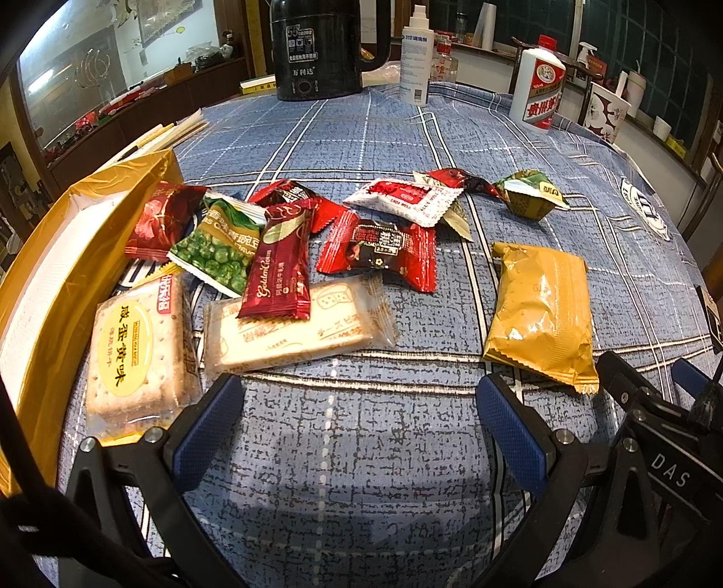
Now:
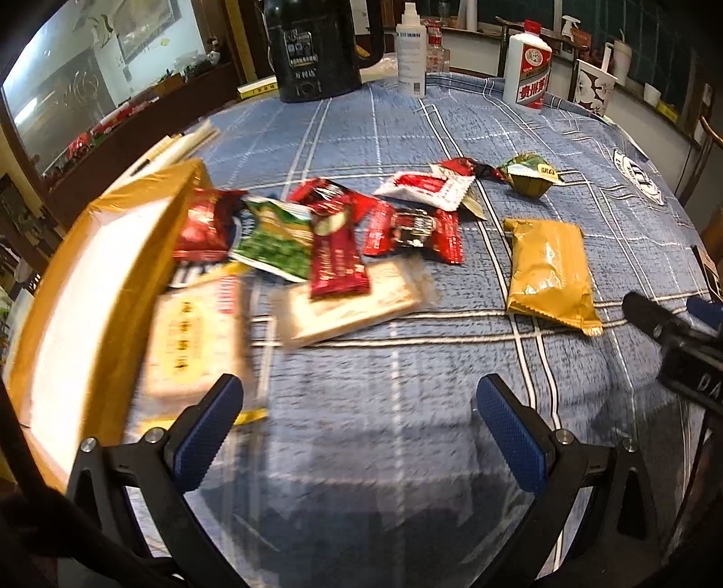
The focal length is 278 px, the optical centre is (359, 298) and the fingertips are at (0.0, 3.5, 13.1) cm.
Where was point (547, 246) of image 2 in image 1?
[543, 280]
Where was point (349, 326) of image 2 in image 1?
[279, 358]
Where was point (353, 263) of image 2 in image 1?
[295, 280]
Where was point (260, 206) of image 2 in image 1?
[211, 205]
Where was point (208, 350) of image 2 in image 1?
[146, 358]
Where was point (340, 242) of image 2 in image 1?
[284, 253]
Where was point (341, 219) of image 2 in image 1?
[292, 226]
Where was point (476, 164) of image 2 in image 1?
[469, 177]
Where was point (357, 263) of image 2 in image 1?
[299, 281]
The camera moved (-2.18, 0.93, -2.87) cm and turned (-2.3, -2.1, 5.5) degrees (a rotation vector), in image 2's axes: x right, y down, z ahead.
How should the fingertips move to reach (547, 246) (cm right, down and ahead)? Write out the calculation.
Match in image 1: (543, 280)
Lens distortion: too large to triangulate
Depth: about 13.8 cm
Right of the camera: about 11.4 cm
Down from the camera: about -3.1 cm
From the fingertips = (right, down, depth) - fingertips = (11.4, -3.1, 13.8) - (0.0, 3.5, 13.1) = (11.4, -6.6, 0.7) cm
Between the fingers? no
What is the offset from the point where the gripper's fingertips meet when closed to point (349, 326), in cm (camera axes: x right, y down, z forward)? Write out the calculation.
Match in image 1: (279, 358)
Lens distortion: small
Without the rotation = (279, 358) rotated by (2.3, 2.1, -5.5) degrees = (296, 353)
Shift in x = 296 - 349 = -53 px
Pixels from centre = 296 - 359 = -63 px
Depth = (focal length * move right - pixels from centre * move ahead) / shift = (278 * (-2.18) - (-63) * (-2.87)) / (-53) = (-606.04 - 180.81) / (-53) = -786.85 / (-53) = 14.8 cm
Right of the camera = (x - centre x) * depth / focal length = (349 - 359) * 14.8 / 278 = -0.5 cm
Down from the camera = (y - centre y) * depth / focal length = (326 - 298) * 14.8 / 278 = 1.5 cm
From the fingertips = (right, down, depth) - fingertips = (-0.5, 1.5, 14.8) - (0.0, 3.5, 13.1) = (-0.5, -2.0, 1.7) cm
Between the fingers? no
